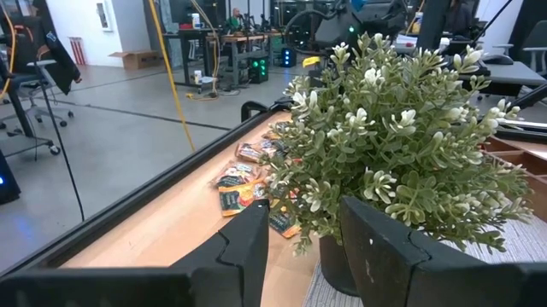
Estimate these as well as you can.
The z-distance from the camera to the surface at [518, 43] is 12 feet.
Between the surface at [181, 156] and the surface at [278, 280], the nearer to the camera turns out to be the surface at [278, 280].
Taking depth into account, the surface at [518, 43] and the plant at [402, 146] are 16 feet apart.
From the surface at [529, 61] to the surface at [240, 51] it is 13 feet.
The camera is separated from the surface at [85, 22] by 17 feet.
